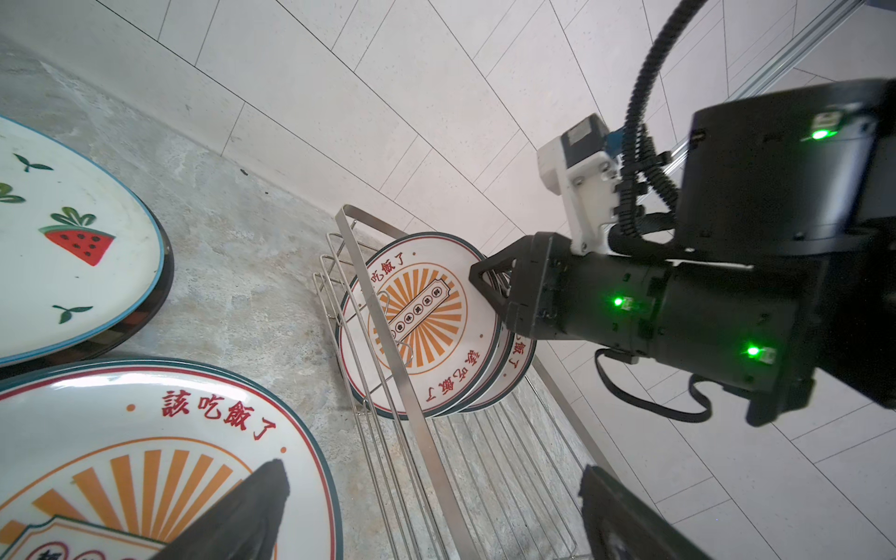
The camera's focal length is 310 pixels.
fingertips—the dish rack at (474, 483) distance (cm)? 32.2 cm
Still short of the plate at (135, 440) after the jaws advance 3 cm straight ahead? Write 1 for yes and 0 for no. 1
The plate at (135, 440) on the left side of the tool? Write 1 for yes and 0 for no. 1
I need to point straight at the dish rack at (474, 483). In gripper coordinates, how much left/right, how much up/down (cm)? right 5.3 cm, then down 26.2 cm
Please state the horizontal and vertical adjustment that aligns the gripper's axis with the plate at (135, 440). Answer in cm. left 16.4 cm, then down 5.5 cm
